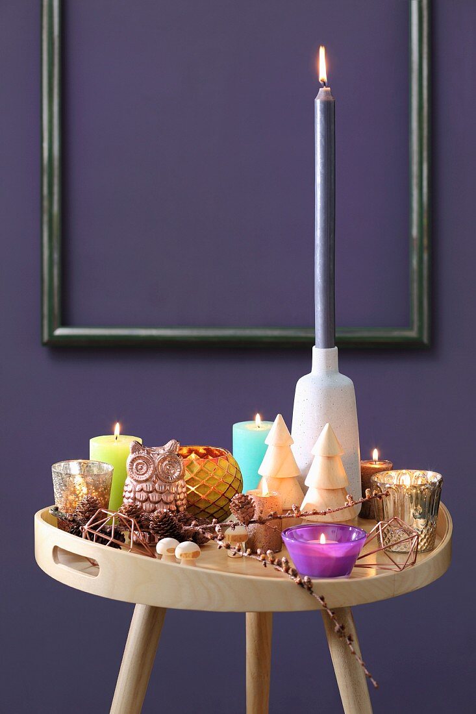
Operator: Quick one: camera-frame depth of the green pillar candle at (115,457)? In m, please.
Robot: About 1.27 m from the camera.
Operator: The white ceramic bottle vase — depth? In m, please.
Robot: It's about 1.23 m away.
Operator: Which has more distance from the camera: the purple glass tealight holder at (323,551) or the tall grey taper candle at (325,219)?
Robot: My answer is the tall grey taper candle.
